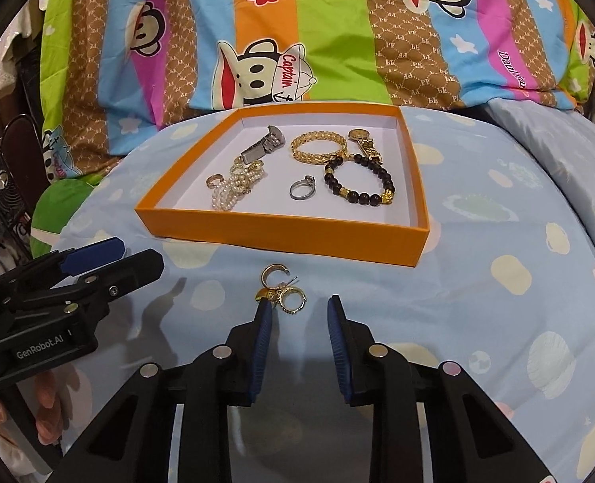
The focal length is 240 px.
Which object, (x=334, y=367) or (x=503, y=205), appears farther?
(x=503, y=205)

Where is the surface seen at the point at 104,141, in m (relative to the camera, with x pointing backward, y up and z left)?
(-0.436, 0.251, 0.482)

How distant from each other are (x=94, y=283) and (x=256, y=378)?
86 mm

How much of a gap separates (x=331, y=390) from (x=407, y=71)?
0.473 m

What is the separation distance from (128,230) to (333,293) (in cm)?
20.2

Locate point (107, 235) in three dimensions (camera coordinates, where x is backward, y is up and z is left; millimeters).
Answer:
(-204, 7, 201)

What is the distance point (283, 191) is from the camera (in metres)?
0.197

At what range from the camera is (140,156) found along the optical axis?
0.324 metres

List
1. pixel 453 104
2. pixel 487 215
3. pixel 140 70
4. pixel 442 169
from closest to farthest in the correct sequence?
pixel 487 215, pixel 442 169, pixel 453 104, pixel 140 70

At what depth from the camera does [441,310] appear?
0.113 meters

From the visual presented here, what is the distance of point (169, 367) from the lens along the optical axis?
11.3 centimetres

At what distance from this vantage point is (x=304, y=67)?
39.5 centimetres

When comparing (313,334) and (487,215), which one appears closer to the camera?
(313,334)

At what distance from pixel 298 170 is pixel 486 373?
0.684ft

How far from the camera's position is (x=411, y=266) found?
0.133 meters

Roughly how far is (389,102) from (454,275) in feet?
1.212

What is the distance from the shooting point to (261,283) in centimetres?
14.1

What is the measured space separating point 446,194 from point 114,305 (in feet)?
0.904

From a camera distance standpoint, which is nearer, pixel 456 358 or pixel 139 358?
pixel 456 358

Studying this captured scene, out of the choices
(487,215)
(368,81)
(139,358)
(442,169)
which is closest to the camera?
(139,358)

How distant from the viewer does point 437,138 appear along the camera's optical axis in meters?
0.237

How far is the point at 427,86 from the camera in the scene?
321 mm

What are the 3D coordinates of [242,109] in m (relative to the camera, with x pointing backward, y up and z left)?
(-0.287, 0.174, 0.073)
